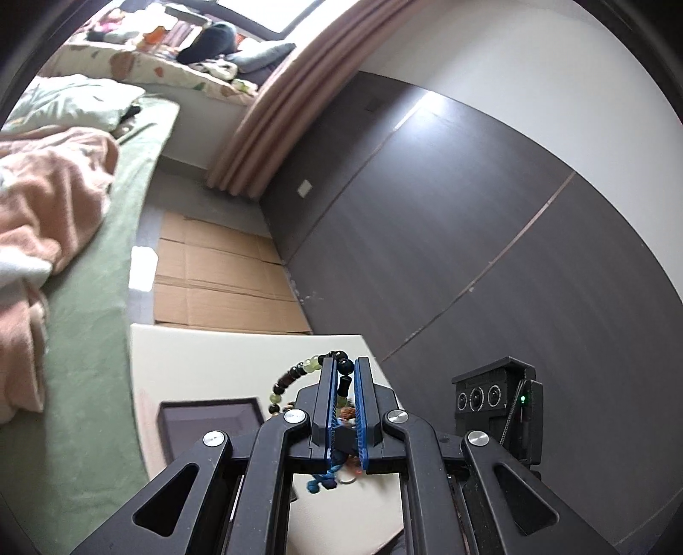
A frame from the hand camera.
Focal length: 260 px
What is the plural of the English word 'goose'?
Geese
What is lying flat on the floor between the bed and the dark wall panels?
A flattened sheet of cardboard
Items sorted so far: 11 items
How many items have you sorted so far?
I have sorted 11 items so far.
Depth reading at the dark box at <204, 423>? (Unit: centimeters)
20.2
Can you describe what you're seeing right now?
My gripper is holding a beaded bracelet above a white surface in a bedroom, with a bed on the left, a curtain by the window and dark panels along the wall.
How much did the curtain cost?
I can't tell the curtain's price from a photo.
